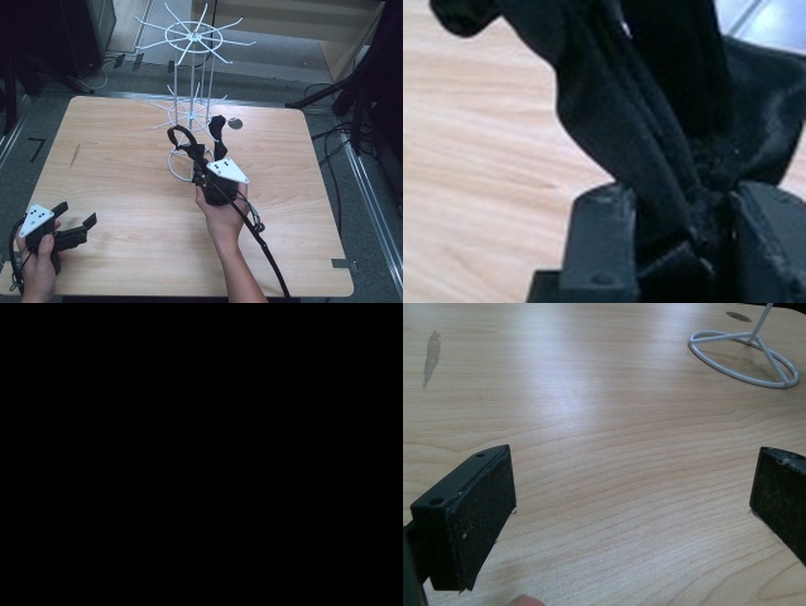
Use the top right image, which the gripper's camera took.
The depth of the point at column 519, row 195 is 318 mm.
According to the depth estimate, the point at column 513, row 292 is 264 mm from the camera.
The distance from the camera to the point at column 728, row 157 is 99 mm.
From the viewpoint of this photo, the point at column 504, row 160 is 344 mm away.
